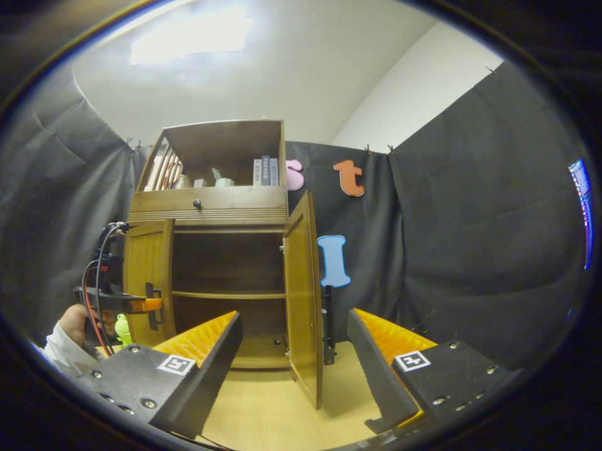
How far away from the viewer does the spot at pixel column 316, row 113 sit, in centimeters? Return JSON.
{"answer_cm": 213.7}
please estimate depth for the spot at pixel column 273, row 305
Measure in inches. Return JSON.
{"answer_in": 30.9}
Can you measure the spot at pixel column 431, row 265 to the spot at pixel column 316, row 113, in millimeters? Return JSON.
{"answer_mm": 2271}
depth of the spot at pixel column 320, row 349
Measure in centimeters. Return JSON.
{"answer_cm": 26.9}
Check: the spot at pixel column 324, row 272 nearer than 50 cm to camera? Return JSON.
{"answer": false}
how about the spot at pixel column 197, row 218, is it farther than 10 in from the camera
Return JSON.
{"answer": true}
